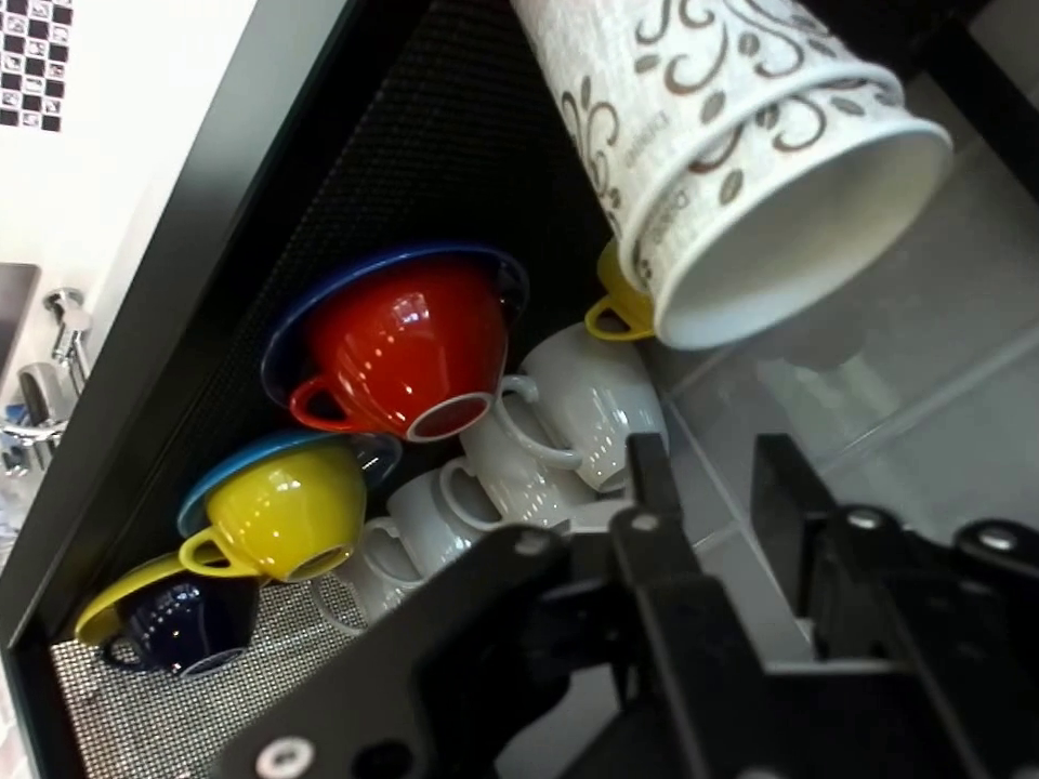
In reality, the red cup at column 406, row 333 is 3.6 inches wide.
Judging from the image, the yellow cup at column 286, row 510 is about 4.3 inches long.
For the yellow cup at column 286, row 510 versus the dark blue cup at column 189, row 615, closer to the camera is the yellow cup.
The direct distance between the yellow cup at column 286, row 510 and the dark blue cup at column 189, row 615 works out to 6.0 inches.
